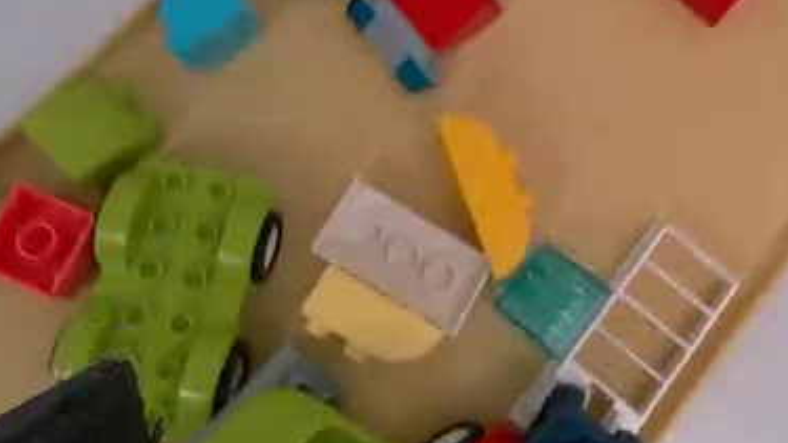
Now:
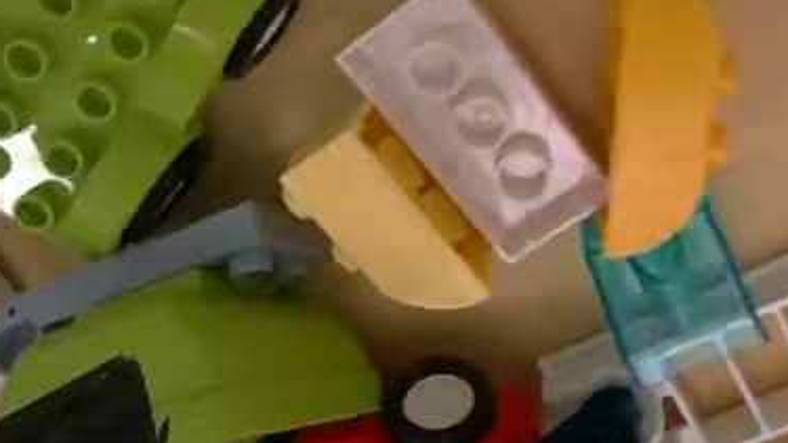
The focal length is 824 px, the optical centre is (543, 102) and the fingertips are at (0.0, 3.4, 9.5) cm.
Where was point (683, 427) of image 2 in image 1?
[613, 402]
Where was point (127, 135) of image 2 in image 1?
[203, 336]
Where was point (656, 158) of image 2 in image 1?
[495, 212]
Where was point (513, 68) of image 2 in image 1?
[410, 215]
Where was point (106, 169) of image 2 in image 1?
[194, 361]
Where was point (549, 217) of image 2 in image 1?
[465, 295]
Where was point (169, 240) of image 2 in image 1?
[242, 392]
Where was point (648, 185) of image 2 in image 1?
[497, 228]
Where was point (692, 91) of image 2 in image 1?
[497, 170]
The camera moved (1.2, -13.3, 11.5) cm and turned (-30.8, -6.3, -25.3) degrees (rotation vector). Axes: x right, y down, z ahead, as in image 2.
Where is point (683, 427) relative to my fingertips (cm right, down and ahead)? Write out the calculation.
Same point in image 1: (613, 402)
Lens distortion: small
Without the rotation = (613, 402) rotated by (30.8, 6.3, 25.3) degrees = (664, -20)
Disparity in y = -20 - 427 = -447 px
Pixels from centre = -20 - 102 = -122 px
Depth = (focal length * move down - pixels from centre * move ahead) / disparity = (824 * (-13.3) - (-122) * 11.5) / (-447) = (-10959.2 - (-1403)) / (-447) = -9556.2 / (-447) = 21.4 cm
Right of the camera = (x - centre x) * depth / focal length = (683 - 543) * 21.4 / 824 = 3.6 cm
Down from the camera = (y - centre y) * depth / focal length = (427 - 102) * 21.4 / 824 = 8.4 cm
Offset = (right, down, depth) - fingertips = (3.6, 8.4, 21.4) - (0.0, 3.4, 9.5) = (3.6, 5.0, 11.9) cm
Between the fingers? no
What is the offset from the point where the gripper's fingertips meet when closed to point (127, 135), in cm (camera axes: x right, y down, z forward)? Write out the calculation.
Same point in image 1: (203, 336)
Lens distortion: small
Without the rotation = (203, 336) rotated by (30.8, 6.3, 25.3) degrees = (325, -255)
Disparity in y = -255 - 135 = -390 px
Pixels from centre = -255 - 102 = -357 px
Depth = (focal length * move down - pixels from centre * move ahead) / disparity = (824 * (-13.3) - (-357) * 11.5) / (-390) = (-10959.2 - (-4105.5)) / (-390) = -6853.7 / (-390) = 17.6 cm
Right of the camera = (x - centre x) * depth / focal length = (127 - 543) * 17.6 / 824 = -8.9 cm
Down from the camera = (y - centre y) * depth / focal length = (135 - 102) * 17.6 / 824 = 0.7 cm
Offset = (right, down, depth) - fingertips = (-8.9, 0.7, 17.6) - (0.0, 3.4, 9.5) = (-8.9, -2.7, 8.1) cm
Between the fingers? no
